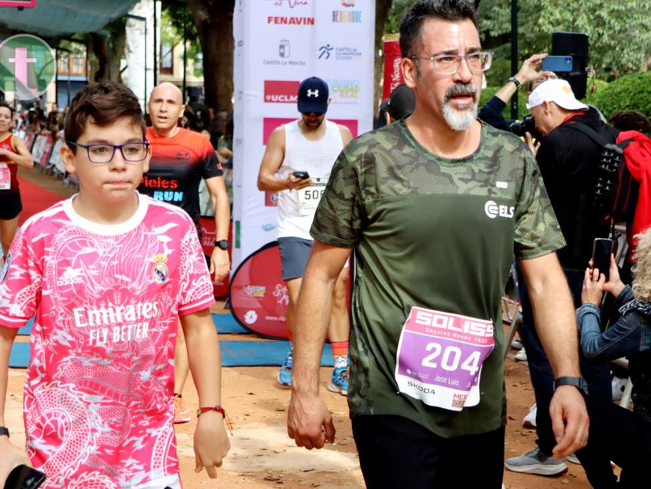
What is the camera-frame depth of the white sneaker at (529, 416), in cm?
737.9
